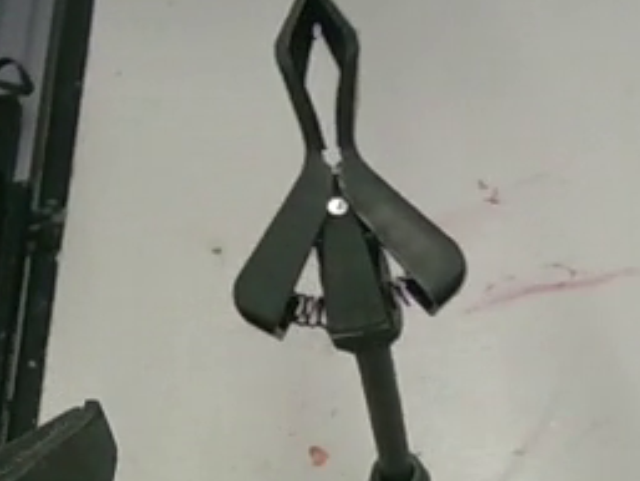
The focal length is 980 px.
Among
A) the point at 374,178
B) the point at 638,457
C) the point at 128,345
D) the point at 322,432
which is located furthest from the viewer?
the point at 128,345

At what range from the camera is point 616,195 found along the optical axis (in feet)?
2.041

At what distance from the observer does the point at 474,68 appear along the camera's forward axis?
72.5 centimetres

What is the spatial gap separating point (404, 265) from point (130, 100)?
1.864ft

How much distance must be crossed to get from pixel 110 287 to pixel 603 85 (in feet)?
1.208

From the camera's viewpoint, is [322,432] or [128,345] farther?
[128,345]

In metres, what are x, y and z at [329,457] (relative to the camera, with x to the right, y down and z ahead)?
(0.006, 0.117, 0.527)

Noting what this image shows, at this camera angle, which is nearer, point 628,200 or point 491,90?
point 628,200

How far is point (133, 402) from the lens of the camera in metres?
0.570

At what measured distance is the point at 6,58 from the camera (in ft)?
2.556

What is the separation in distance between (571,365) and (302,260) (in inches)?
14.28

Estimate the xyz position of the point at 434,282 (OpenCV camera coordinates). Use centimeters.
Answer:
(2.5, 0.9, 21.4)

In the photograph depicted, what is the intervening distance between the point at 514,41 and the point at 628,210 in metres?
0.189

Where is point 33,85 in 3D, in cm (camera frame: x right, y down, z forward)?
(-21.4, -11.6, 77.6)

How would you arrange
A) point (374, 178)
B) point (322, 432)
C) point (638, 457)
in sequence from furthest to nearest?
point (322, 432), point (638, 457), point (374, 178)

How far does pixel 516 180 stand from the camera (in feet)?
2.110

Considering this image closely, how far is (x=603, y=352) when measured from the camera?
0.544 m

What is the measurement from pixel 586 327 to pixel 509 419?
7.8 cm

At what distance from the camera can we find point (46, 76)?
786 mm

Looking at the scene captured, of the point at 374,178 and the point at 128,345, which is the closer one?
the point at 374,178

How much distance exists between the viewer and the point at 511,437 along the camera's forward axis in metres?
0.518

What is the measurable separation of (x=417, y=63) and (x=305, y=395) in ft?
0.966

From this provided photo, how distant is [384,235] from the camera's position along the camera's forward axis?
218 millimetres
